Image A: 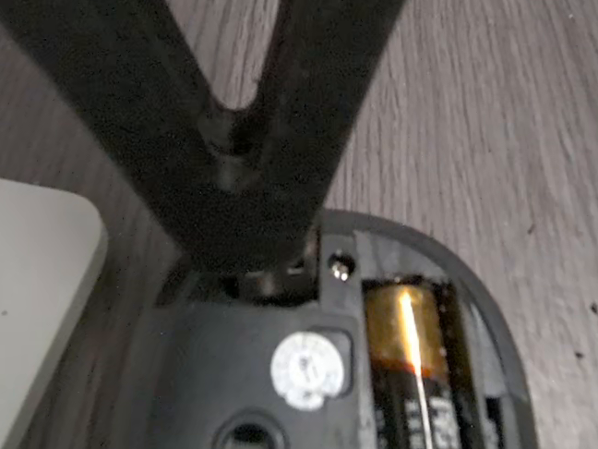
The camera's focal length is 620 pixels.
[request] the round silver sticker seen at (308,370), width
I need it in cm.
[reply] 1.1 cm.
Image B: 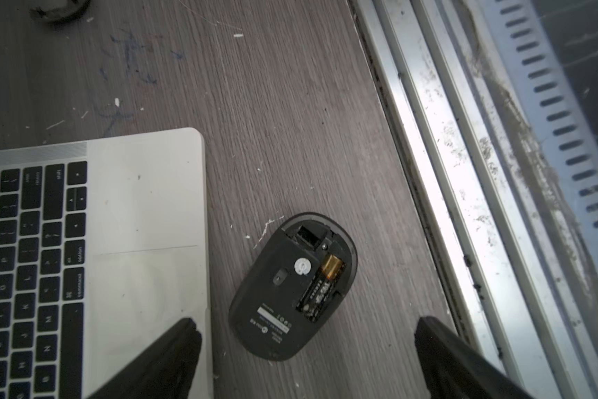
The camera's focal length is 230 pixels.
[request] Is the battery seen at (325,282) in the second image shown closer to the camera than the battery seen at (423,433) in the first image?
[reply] No.
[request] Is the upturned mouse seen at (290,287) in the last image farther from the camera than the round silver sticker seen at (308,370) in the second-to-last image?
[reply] Yes.
